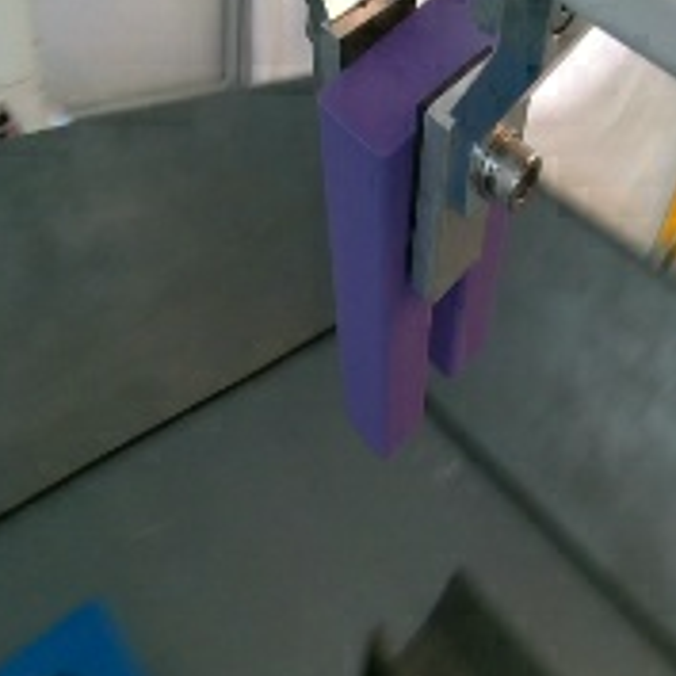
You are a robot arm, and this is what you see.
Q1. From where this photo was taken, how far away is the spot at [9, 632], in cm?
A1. 41.0

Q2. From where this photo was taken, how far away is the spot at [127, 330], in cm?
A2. 52.3

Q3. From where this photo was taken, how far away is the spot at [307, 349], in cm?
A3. 63.7

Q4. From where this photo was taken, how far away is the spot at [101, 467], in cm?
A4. 50.5

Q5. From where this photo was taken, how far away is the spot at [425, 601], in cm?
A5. 46.9

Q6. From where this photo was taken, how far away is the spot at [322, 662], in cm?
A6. 42.6

